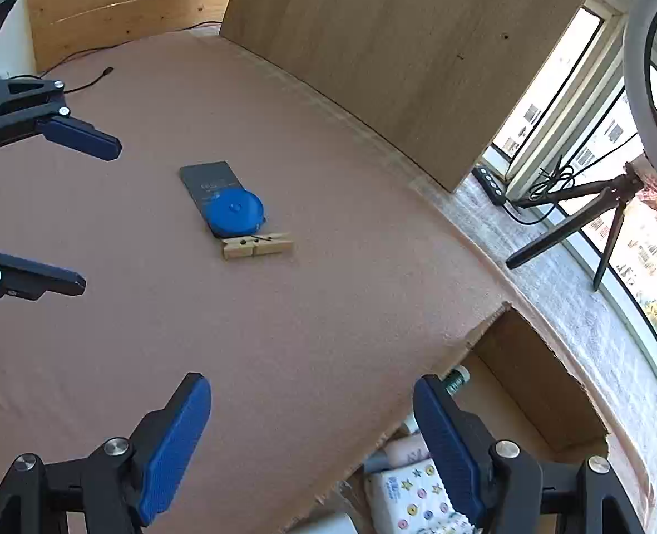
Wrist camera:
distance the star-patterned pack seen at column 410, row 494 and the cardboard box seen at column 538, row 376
Measured in 3D, the distance from the star-patterned pack seen at column 410, row 494 to the cardboard box seen at column 538, row 376 is 0.149 meters.
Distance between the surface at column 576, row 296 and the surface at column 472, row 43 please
The real-world distance between the surface at column 576, row 296 and the surface at column 472, row 43 is approximately 0.351 meters.
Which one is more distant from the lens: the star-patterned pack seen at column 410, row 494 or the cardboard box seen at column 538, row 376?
Comparing the cardboard box seen at column 538, row 376 and the star-patterned pack seen at column 410, row 494, the more distant object is the cardboard box.
